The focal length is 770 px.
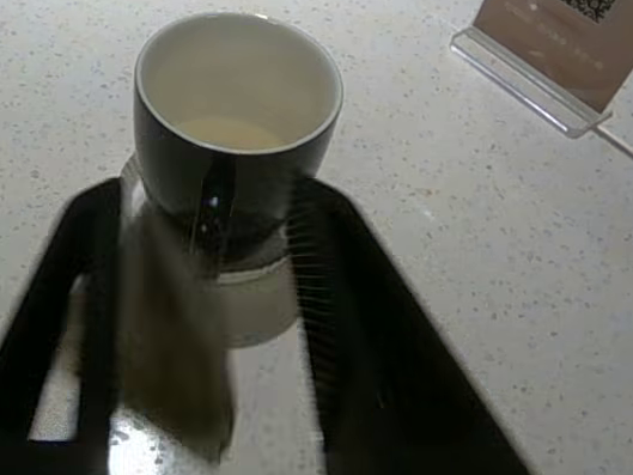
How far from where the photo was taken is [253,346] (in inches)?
14.36

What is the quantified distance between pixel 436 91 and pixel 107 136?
0.673 feet

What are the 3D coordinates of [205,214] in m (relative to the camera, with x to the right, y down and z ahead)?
(-0.048, -0.009, 0.323)

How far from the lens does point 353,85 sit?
0.488 metres

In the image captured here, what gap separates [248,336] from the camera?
36.7 cm

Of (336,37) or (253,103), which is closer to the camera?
(253,103)

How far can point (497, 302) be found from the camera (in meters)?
0.409

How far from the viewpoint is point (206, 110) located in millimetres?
364

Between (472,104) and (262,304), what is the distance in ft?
0.657

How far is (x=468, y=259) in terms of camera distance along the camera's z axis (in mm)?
421

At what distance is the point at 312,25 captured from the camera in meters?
0.516

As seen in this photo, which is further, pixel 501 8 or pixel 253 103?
pixel 501 8

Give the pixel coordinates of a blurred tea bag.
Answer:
[174, 358]

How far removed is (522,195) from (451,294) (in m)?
0.086

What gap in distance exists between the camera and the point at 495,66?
51.6cm

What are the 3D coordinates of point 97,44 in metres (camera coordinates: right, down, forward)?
(-0.140, -0.123, 0.471)

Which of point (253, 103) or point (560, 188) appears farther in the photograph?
point (560, 188)

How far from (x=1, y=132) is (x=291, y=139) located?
0.577 ft
